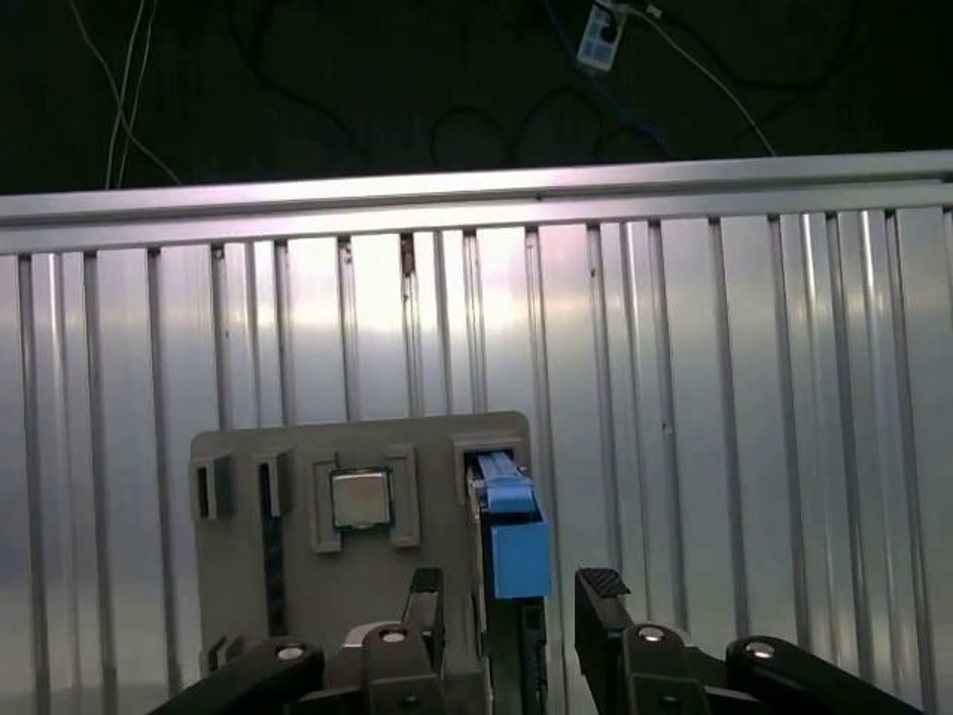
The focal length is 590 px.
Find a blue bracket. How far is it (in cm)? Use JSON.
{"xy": [517, 522], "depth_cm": 21.4}
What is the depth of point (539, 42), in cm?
122.3
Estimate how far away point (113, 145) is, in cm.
120.9
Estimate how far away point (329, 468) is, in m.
0.352
